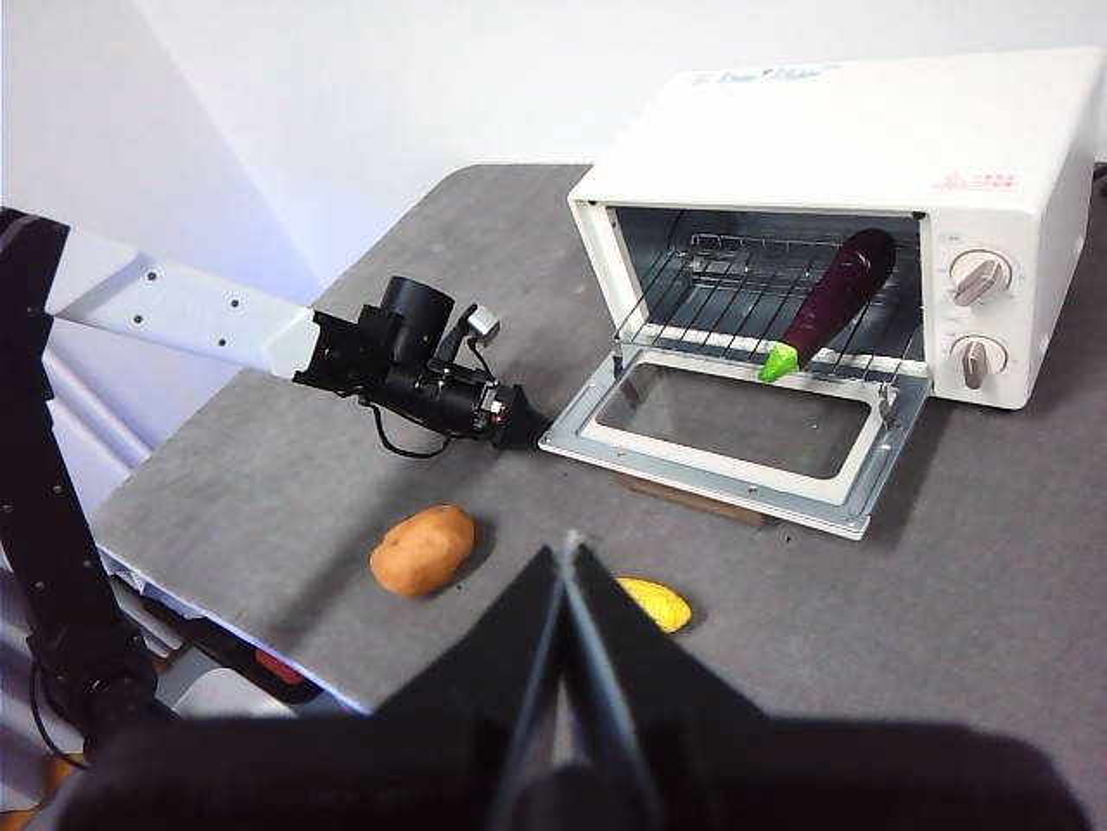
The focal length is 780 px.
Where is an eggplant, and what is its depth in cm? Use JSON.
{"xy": [834, 298], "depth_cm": 60.6}
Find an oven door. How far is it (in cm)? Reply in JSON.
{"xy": [735, 433], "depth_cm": 69.7}
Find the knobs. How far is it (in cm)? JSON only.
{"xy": [979, 277], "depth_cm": 51.0}
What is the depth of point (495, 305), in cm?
95.9
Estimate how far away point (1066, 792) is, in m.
0.06
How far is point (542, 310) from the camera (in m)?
0.92
